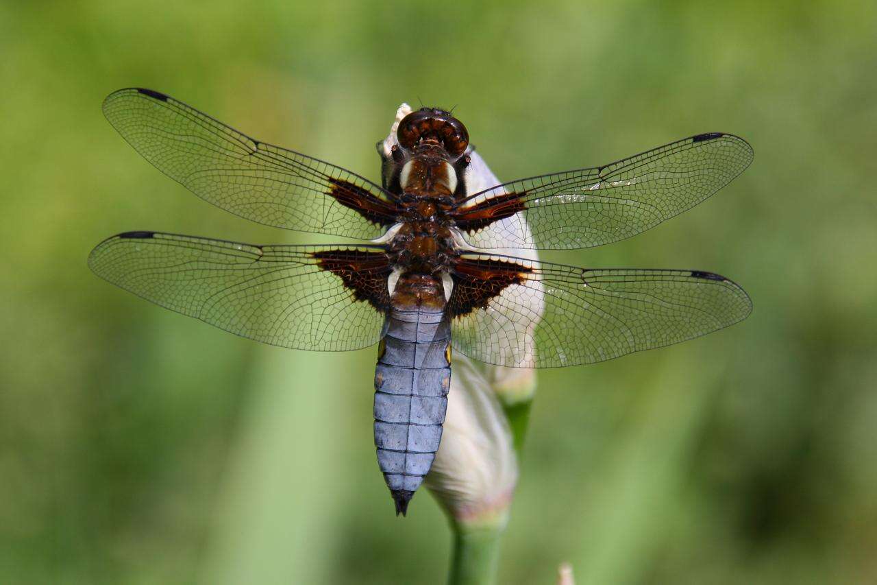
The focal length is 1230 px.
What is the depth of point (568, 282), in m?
0.133
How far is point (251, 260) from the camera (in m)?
0.134
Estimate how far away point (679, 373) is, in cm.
16.2
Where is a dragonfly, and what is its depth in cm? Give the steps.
Position in the image: (420, 256)
Edge pixels: (104, 241), (741, 288)
Size in pixels = sqrt((741 - 104)^2 + (288 - 241)^2) = 639 px
True size ≈ 6.9 cm
Depth = focal length * true size / size in pixels = 1230 * 6.9 / 639 = 13.3 cm
